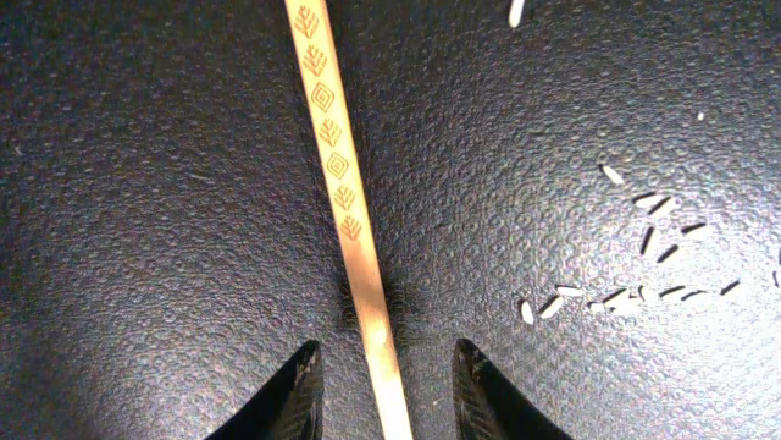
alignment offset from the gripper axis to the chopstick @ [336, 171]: 11 mm left, 43 mm up
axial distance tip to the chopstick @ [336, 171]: 14 mm
